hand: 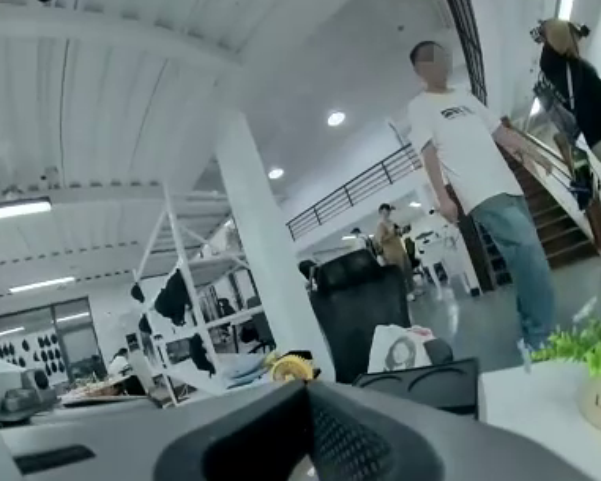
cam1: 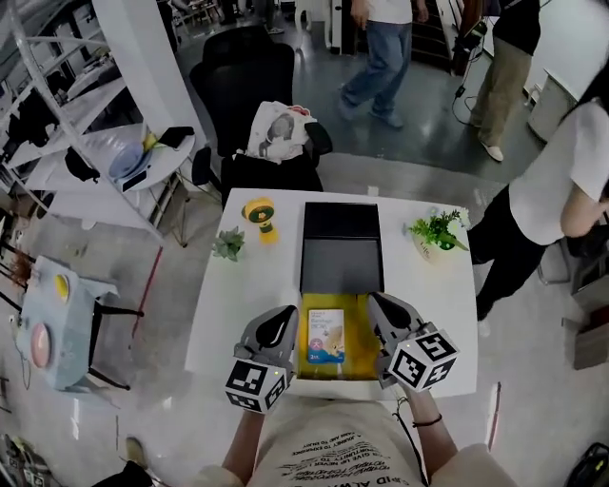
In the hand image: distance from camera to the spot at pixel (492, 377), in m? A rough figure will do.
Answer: 0.3
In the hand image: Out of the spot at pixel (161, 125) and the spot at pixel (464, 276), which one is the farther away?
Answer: spot at pixel (464, 276)
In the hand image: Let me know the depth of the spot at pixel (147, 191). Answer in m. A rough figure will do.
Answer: 2.7
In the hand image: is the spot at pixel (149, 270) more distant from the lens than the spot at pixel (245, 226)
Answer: yes
